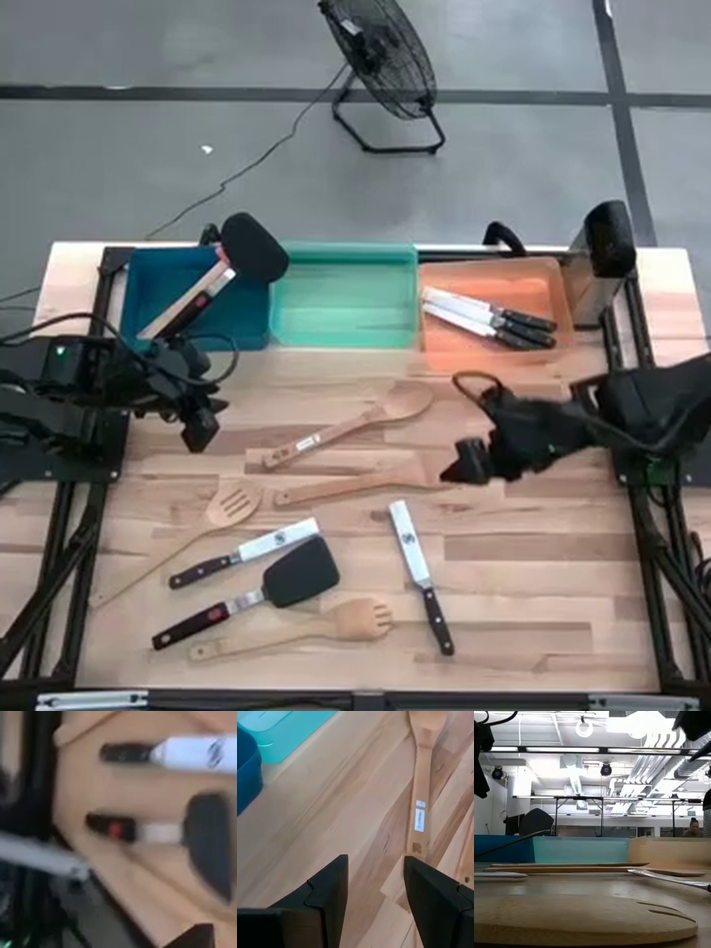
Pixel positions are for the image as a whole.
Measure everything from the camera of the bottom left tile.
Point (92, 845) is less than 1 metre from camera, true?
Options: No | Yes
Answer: Yes
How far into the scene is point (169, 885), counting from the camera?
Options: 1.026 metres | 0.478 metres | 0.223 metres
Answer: 0.478 metres
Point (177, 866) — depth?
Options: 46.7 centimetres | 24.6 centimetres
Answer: 46.7 centimetres
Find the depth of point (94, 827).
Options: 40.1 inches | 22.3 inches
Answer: 22.3 inches
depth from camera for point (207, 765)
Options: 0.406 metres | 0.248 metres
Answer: 0.406 metres
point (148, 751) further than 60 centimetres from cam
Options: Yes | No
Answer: No
